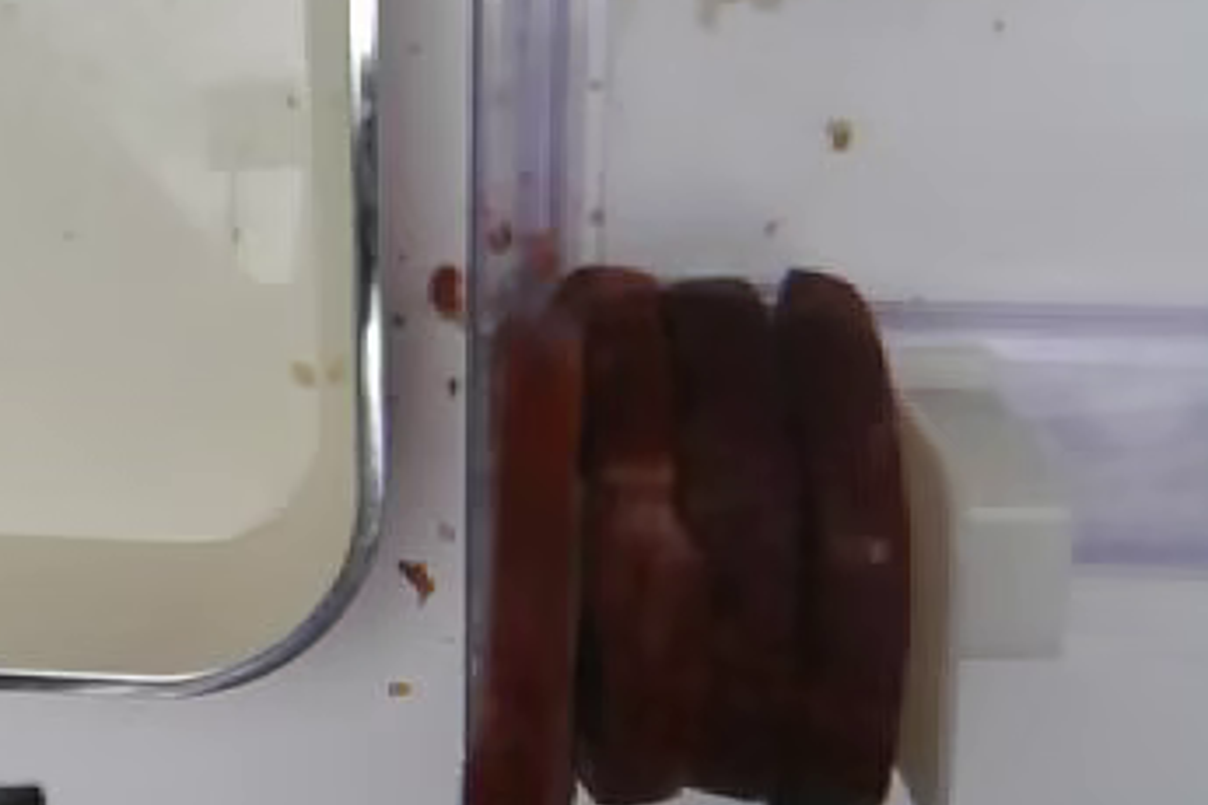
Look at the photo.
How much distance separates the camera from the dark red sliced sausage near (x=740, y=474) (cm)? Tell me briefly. The dark red sliced sausage near (x=740, y=474) is at a depth of 16.6 cm.
